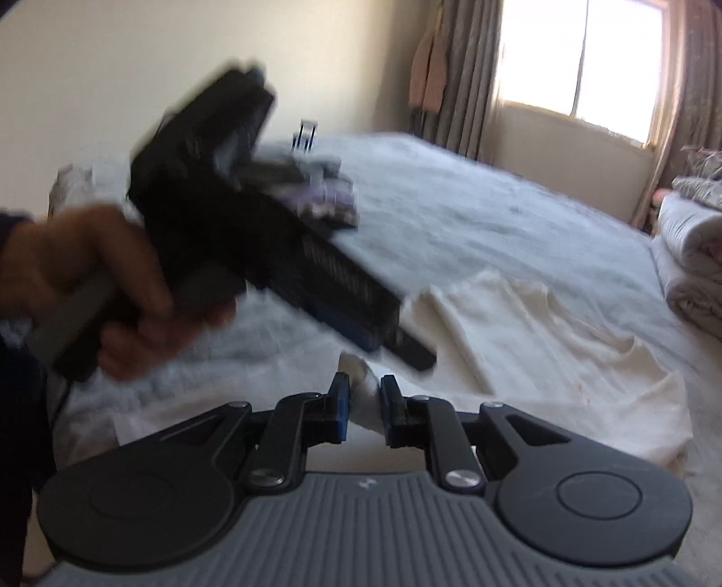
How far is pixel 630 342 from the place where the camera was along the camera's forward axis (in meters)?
0.328

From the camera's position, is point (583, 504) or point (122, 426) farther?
point (122, 426)

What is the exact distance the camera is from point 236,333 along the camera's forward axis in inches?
11.16

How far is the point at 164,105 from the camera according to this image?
137.5 centimetres

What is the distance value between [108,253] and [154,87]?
6.283 feet

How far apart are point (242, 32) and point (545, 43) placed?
2.193m

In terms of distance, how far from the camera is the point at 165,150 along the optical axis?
0.115 m

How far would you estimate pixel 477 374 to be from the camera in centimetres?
26.6

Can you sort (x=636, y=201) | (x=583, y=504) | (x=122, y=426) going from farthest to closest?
(x=636, y=201) > (x=122, y=426) > (x=583, y=504)

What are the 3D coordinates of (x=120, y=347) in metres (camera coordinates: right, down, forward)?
(-0.113, 0.022, 0.124)

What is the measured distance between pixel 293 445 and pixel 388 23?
2921 millimetres

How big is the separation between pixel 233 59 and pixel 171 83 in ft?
1.291

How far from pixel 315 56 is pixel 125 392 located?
7.644 ft

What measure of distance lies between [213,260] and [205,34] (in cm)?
203.5

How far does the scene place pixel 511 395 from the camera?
24.4cm

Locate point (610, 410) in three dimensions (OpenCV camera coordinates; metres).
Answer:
(0.232, 0.104, 0.241)

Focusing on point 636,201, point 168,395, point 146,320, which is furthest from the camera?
point 636,201

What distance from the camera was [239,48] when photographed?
4.803 ft

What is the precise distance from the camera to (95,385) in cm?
19.7

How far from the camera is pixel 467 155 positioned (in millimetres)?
2428

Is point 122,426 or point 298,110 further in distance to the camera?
point 298,110

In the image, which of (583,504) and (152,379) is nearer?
(583,504)

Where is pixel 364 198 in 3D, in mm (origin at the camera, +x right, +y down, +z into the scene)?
(1, -216, 693)
